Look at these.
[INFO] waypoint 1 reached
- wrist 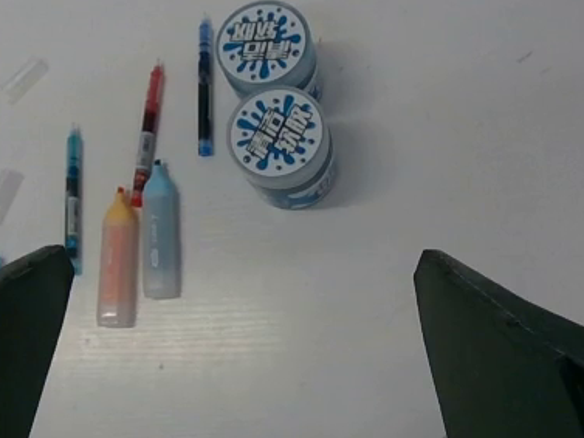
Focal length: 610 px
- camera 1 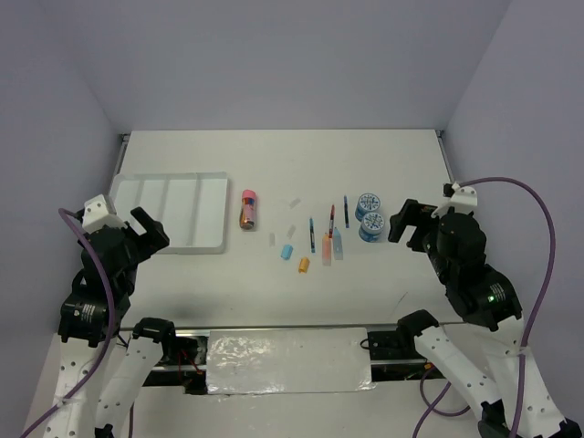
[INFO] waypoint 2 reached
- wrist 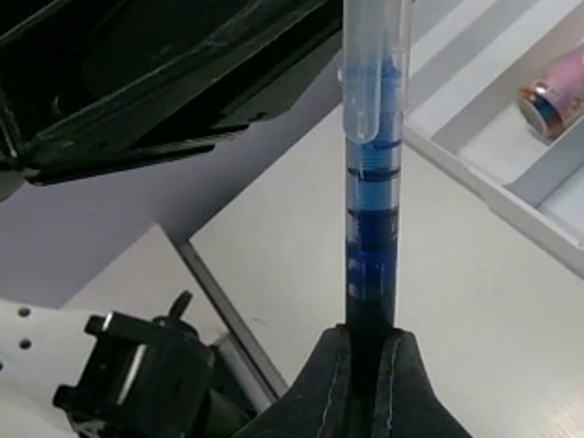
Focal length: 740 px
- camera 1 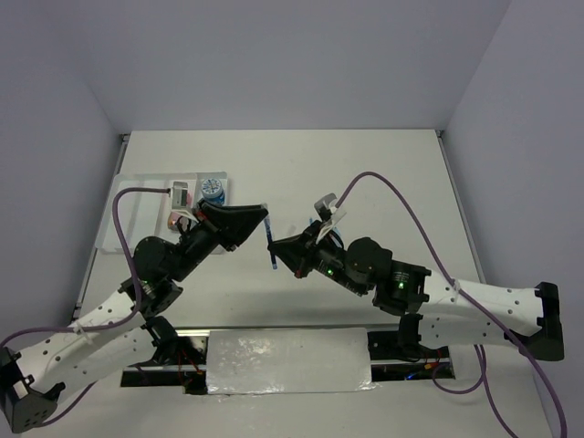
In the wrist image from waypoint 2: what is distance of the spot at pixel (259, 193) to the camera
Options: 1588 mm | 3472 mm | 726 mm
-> 726 mm
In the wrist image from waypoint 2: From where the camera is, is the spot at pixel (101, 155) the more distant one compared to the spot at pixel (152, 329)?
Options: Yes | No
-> No
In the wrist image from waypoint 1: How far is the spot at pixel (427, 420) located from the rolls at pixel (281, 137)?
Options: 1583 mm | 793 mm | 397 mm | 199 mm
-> 199 mm
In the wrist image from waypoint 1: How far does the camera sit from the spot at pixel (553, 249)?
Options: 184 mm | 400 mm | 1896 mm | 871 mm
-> 400 mm
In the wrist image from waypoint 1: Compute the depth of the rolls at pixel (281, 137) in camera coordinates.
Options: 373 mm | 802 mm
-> 373 mm
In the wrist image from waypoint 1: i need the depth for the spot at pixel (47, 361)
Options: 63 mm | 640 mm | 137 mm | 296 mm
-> 137 mm
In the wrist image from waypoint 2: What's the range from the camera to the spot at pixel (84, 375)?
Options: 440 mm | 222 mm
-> 440 mm
